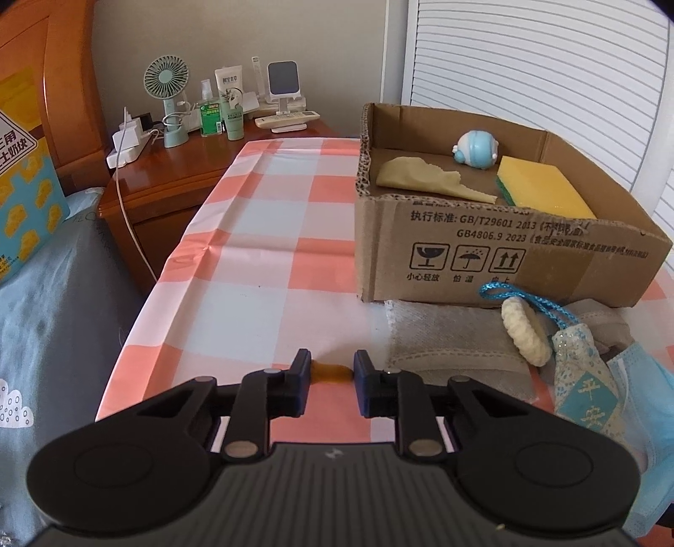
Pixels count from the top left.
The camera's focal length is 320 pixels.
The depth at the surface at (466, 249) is 0.155m.
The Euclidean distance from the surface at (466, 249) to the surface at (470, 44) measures 0.691m.
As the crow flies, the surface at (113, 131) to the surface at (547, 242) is 0.943m.
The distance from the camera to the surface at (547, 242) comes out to 0.145m.
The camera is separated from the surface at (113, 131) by 0.625m.
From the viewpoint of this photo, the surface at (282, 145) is 0.382m away.
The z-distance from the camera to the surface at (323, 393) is 0.154m.
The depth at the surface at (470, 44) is 0.522m.
